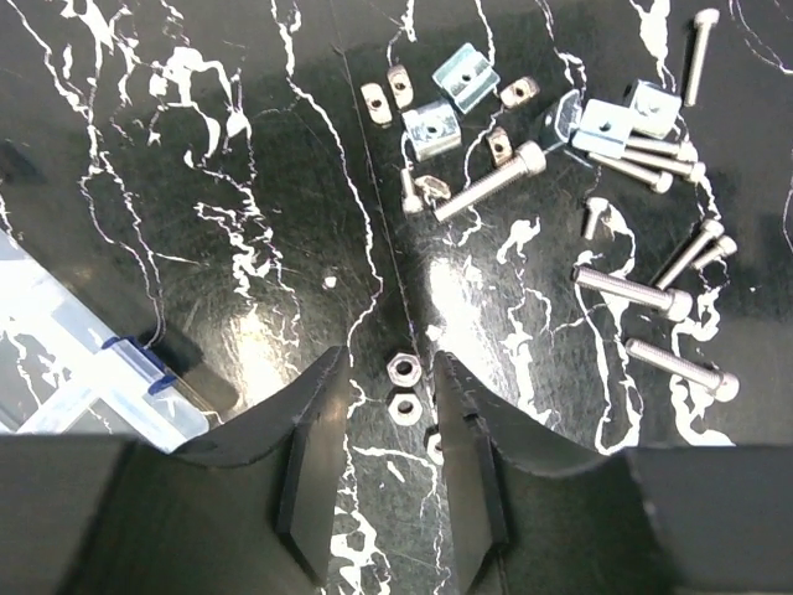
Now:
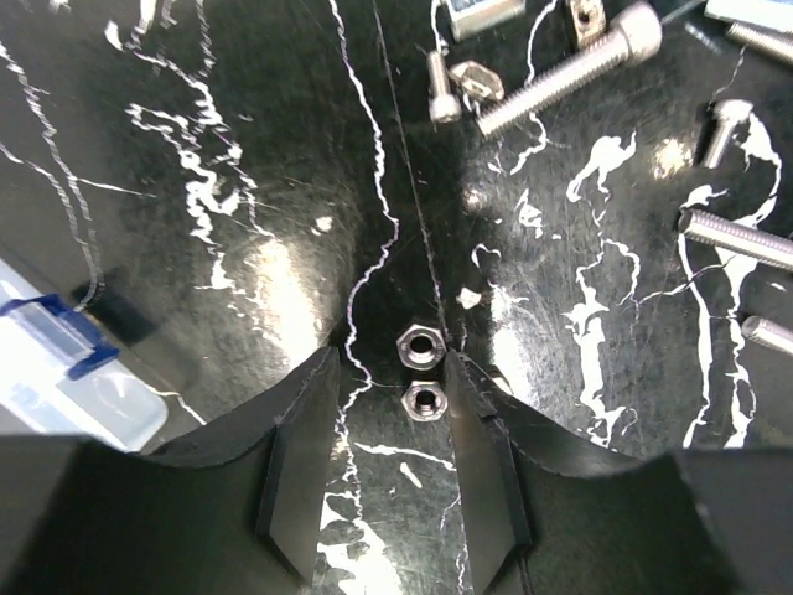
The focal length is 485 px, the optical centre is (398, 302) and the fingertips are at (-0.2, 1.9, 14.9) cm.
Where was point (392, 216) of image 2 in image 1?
[378, 275]
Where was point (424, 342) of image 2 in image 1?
[406, 365]
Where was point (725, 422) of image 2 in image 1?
[624, 418]
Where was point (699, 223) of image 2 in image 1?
[585, 276]
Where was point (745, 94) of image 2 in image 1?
[605, 193]
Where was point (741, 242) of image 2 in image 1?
[616, 288]
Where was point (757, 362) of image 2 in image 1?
[640, 373]
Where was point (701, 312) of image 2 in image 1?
[597, 338]
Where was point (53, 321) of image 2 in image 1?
[138, 352]
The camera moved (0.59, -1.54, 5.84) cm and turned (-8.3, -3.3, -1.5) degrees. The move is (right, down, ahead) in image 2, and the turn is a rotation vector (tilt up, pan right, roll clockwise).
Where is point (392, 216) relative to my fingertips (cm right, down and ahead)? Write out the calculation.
In image 1: (378, 275)
Lens distortion: small
Corrected for the turn = (378, 275) rotated by (8.3, 3.3, 1.5) degrees = (408, 203)
Parallax in x = 408 - 392 = 16 px
Pixels from centre = 408 - 398 = 10 px
Depth = (focal length * move right - pixels from centre * move ahead) / parallax = (485 * 0.59 - 10 * 5.84) / 16 = (286.15 - 58.4) / 16 = 227.75 / 16 = 14.2 cm
Right of the camera = (x - centre x) * depth / focal length = (392 - 398) * 14.2 / 485 = -0.2 cm
Down from the camera = (y - centre y) * depth / focal length = (216 - 302) * 14.2 / 485 = -2.5 cm
From the fingertips = (right, down, depth) - fingertips = (-0.2, -2.5, 14.2) - (-0.2, 1.9, 14.9) = (0.0, -4.4, -0.7) cm
Between the fingers? no
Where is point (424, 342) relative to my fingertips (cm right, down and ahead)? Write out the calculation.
In image 1: (406, 365)
Lens distortion: small
Corrected for the turn = (406, 365) rotated by (8.3, 3.3, 1.5) degrees = (433, 295)
Parallax in y = 295 - 342 = -47 px
Pixels from centre = 295 - 302 = -7 px
Depth = (focal length * move down - pixels from centre * move ahead) / parallax = (485 * (-1.54) - (-7) * 5.84) / (-47) = (-746.9 - (-40.88)) / (-47) = -706.02 / (-47) = 15.0 cm
Right of the camera = (x - centre x) * depth / focal length = (424 - 398) * 15.0 / 485 = 0.8 cm
Down from the camera = (y - centre y) * depth / focal length = (342 - 302) * 15.0 / 485 = 1.2 cm
From the fingertips = (right, down, depth) - fingertips = (0.8, 1.2, 15.0) - (-0.2, 1.9, 14.9) = (1.0, -0.7, 0.1) cm
Between the fingers? maybe
